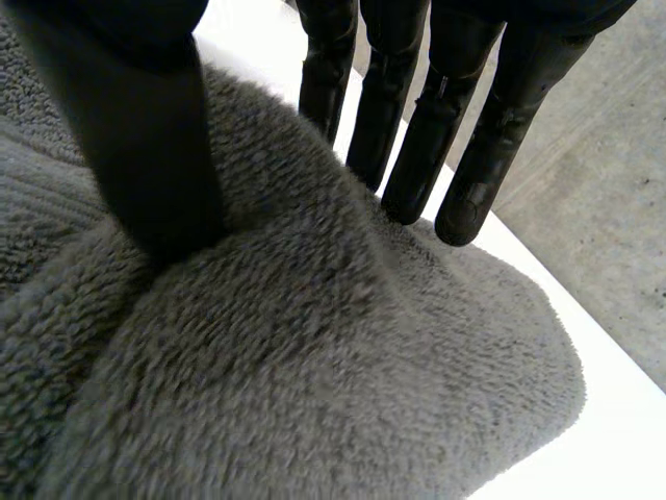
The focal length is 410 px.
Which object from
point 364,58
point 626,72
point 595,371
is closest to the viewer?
point 595,371

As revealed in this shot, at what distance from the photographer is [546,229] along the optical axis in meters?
0.552

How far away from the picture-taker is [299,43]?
22.46 inches

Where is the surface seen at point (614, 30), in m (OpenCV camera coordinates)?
(0.345, -0.261, 0.491)

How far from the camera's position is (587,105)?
1.686 feet

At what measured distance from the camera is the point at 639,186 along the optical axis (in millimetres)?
487

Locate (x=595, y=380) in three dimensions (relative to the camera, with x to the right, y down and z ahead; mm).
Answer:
(240, 121, 366)

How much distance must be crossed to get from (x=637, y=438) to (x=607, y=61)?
1.398 ft

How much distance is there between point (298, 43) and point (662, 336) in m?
0.596

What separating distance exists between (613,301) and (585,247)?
75mm

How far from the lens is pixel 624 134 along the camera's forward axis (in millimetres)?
492

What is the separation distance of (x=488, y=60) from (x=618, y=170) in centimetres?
22.9

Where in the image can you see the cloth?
[311,365]

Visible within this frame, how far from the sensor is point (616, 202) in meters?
0.502

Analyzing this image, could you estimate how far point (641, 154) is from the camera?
483 mm

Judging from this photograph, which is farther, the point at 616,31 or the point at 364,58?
the point at 364,58

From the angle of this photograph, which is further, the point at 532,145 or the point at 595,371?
the point at 532,145

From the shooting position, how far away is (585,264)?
1.730 ft
